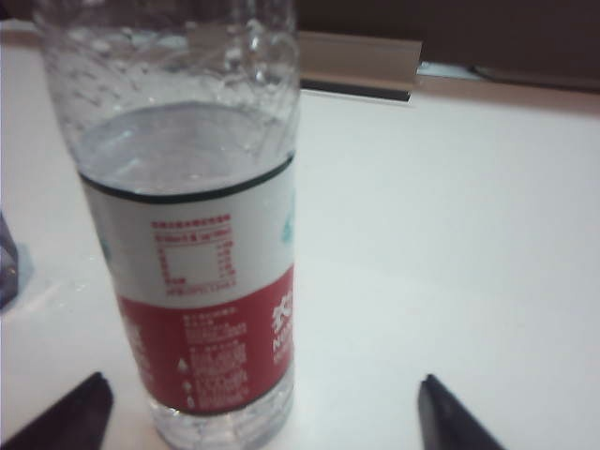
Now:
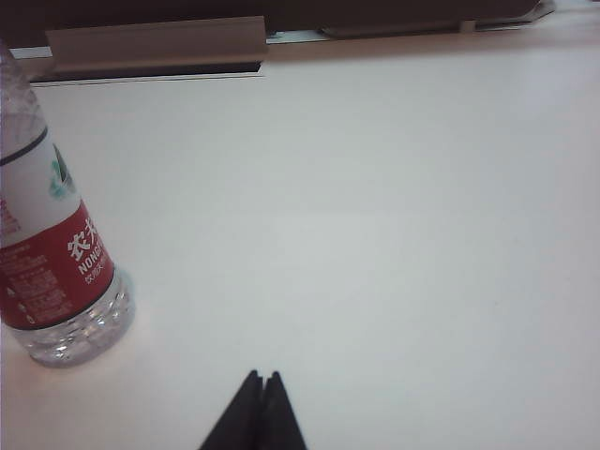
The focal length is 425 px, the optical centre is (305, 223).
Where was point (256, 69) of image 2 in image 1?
[406, 99]
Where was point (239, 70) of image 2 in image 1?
[389, 97]
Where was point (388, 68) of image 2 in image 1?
[568, 126]
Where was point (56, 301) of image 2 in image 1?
[233, 385]
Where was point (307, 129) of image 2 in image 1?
[483, 181]
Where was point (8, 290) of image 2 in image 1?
[181, 361]
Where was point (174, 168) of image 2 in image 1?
[325, 196]
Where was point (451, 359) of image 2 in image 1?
out of view
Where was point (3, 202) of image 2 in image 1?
[228, 244]
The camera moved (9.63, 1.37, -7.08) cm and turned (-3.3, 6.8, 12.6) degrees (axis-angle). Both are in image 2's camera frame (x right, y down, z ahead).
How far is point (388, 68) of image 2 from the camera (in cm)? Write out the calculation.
Same point in image 1: (568, 126)
Lens distortion: small
With the camera's turn undone = (568, 126) rotated by (3.3, -6.8, -12.6) degrees = (479, 59)
Parallax in x = 479 - 388 = 91 px
Pixels from centre = 479 - 305 = 174 px
Depth = (focal length * move right - pixels from centre * move ahead) / parallax = (425 * 9.63 - 174 * (-7.08)) / 91 = (4092.75 - (-1231.92)) / 91 = 5324.67 / 91 = 58.5 cm
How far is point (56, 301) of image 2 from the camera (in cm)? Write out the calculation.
Same point in image 1: (233, 385)
Lens distortion: small
With the camera's turn undone = (233, 385) rotated by (3.3, -6.8, -12.6) degrees = (217, 378)
Parallax in x = 217 - 56 = 161 px
Pixels from centre = 217 - 305 = -88 px
Depth = (focal length * move right - pixels from centre * move ahead) / parallax = (425 * 9.63 - (-88) * (-7.08)) / 161 = (4092.75 - 623.04) / 161 = 3469.71 / 161 = 21.6 cm
